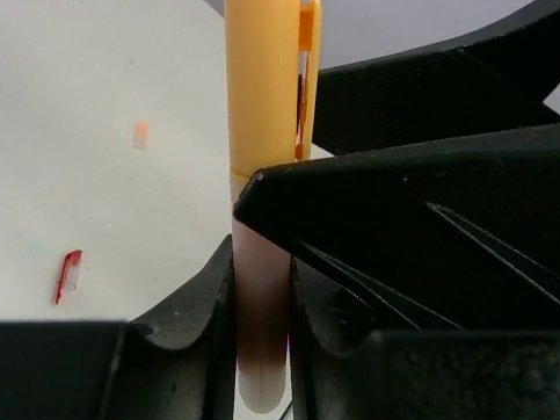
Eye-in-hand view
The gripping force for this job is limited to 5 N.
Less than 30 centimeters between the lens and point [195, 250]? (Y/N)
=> N
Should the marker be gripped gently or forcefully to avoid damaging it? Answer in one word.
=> Gently
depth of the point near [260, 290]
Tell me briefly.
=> Its depth is about 11.0 centimeters.
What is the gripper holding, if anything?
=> A capped marker or pen
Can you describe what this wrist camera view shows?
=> A black gripper fills much of the right side and bottom of the view, with a capped marker or pen held upright close to the camera. Behind it is a pale, whitish surface with a small red and clear object and a small faded orange object lying on it.
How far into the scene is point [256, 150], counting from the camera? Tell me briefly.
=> 9.0 centimeters or so.
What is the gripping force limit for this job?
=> 5 N
